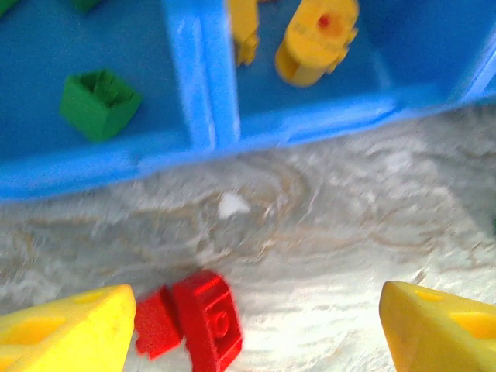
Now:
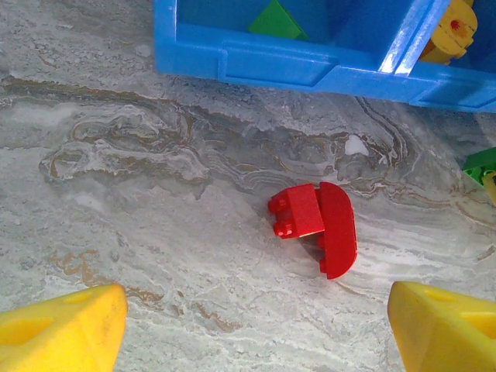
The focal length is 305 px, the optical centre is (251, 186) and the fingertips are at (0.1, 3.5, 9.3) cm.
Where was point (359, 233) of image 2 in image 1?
[249, 308]
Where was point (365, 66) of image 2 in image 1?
[175, 149]
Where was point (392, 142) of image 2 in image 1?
[279, 185]
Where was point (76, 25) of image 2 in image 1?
out of view
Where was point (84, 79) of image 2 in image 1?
out of view
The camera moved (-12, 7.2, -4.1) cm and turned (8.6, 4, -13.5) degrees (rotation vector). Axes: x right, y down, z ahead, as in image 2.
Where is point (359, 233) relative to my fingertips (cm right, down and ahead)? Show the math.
In image 1: (249, 308)
Lens distortion: small
Without the rotation = (249, 308) rotated by (-8.6, -4, 13.5) degrees = (190, 359)
Shift in x = 190 - 359 = -169 px
Pixels from centre = 190 - 251 = -61 px
Depth = (focal length * move right - pixels from centre * move ahead) / shift = (305 * (-12) - (-61) * (-4.1)) / (-169) = (-3660 - 250.1) / (-169) = -3910.1 / (-169) = 23.1 cm
Right of the camera = (x - centre x) * depth / focal length = (359 - 251) * 23.1 / 305 = 8.2 cm
Down from the camera = (y - centre y) * depth / focal length = (233 - 186) * 23.1 / 305 = 3.6 cm
From the fingertips = (right, down, depth) - fingertips = (8.2, 3.6, 23.1) - (0.1, 3.5, 9.3) = (8.1, 0.1, 13.8) cm
Would the fingertips close on that exact spot? no
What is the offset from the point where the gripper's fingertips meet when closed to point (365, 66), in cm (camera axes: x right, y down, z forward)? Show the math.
In image 1: (175, 149)
Lens distortion: small
Without the rotation = (175, 149) rotated by (-8.6, -4, 13.5) degrees = (159, 175)
Shift in x = 159 - 365 = -206 px
Pixels from centre = 159 - 251 = -92 px
Depth = (focal length * move right - pixels from centre * move ahead) / shift = (305 * (-12) - (-92) * (-4.1)) / (-206) = (-3660 - 377.2) / (-206) = -4037.2 / (-206) = 19.6 cm
Right of the camera = (x - centre x) * depth / focal length = (365 - 251) * 19.6 / 305 = 7.3 cm
Down from the camera = (y - centre y) * depth / focal length = (66 - 186) * 19.6 / 305 = -7.7 cm
From the fingertips = (right, down, depth) - fingertips = (7.3, -7.7, 19.6) - (0.1, 3.5, 9.3) = (7.2, -11.2, 10.3) cm
Would the fingertips close on that exact spot? no
